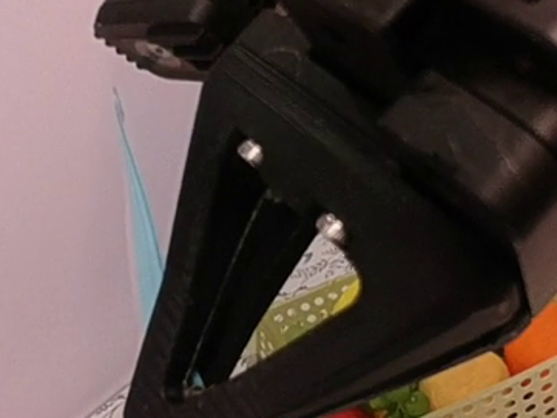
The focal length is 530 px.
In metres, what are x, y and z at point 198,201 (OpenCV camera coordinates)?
(-0.015, -0.001, 0.096)

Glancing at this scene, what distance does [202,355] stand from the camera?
10.5 cm

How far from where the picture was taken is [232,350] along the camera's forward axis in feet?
0.368

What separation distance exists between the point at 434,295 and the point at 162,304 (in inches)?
2.23

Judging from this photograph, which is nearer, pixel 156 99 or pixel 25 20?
pixel 25 20

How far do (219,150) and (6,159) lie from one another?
58.7 cm

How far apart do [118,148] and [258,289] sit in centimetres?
58.7

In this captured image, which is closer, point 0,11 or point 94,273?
point 0,11

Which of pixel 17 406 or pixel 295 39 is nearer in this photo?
pixel 295 39

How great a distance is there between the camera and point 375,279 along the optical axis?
0.071m

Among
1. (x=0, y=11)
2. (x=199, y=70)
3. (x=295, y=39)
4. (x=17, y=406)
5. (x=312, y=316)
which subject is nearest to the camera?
(x=295, y=39)

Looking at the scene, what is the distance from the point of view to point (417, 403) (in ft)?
1.149

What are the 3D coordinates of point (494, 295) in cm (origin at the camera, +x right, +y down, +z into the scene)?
(2.7, 1.0, 6.0)

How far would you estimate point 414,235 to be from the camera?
0.067 meters

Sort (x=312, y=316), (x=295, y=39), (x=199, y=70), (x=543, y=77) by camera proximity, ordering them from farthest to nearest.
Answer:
(x=312, y=316)
(x=199, y=70)
(x=295, y=39)
(x=543, y=77)

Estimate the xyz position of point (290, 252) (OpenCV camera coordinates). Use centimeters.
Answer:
(0.3, 0.9, 11.6)

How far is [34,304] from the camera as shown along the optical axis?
61.3 centimetres

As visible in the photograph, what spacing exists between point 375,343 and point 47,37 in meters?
0.645

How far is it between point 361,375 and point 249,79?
5.1 cm

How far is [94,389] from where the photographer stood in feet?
2.169

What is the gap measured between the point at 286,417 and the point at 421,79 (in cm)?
5.7

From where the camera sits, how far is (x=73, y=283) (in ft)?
2.092

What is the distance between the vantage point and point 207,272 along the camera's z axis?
9.8 cm
